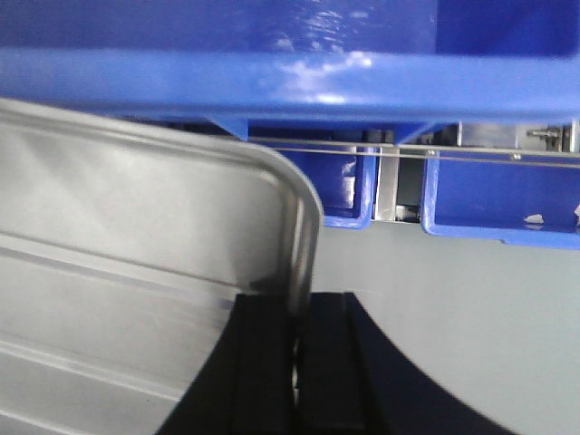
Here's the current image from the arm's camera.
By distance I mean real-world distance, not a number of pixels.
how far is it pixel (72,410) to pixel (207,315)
7.3 centimetres
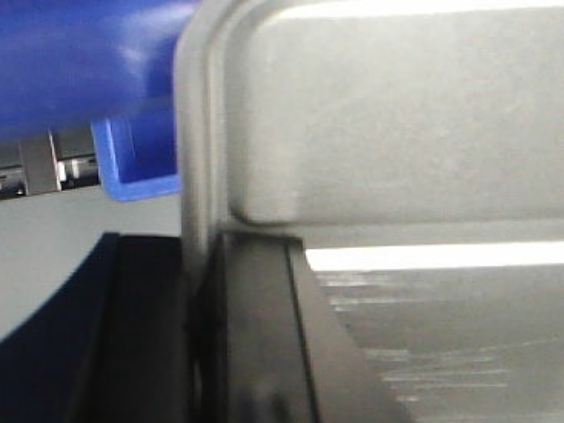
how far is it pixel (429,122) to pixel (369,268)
2.8 centimetres
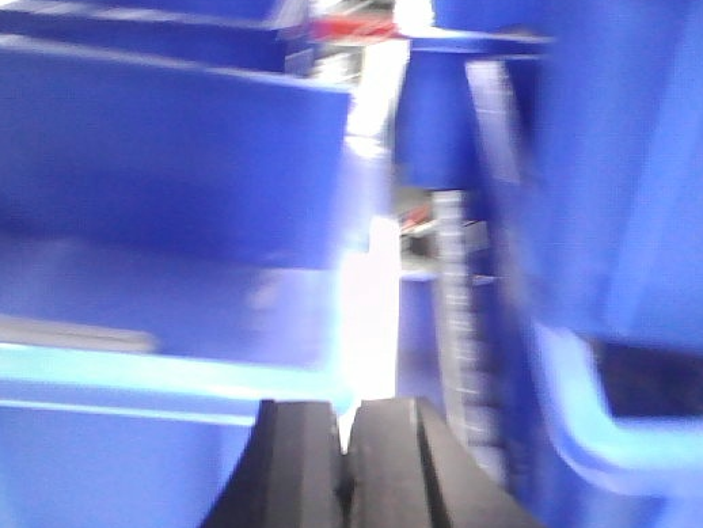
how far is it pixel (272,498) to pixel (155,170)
49.0 centimetres
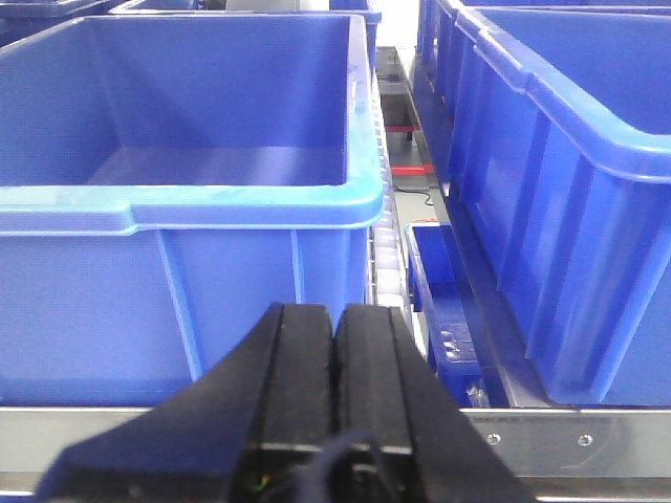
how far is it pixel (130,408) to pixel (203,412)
28.7 centimetres
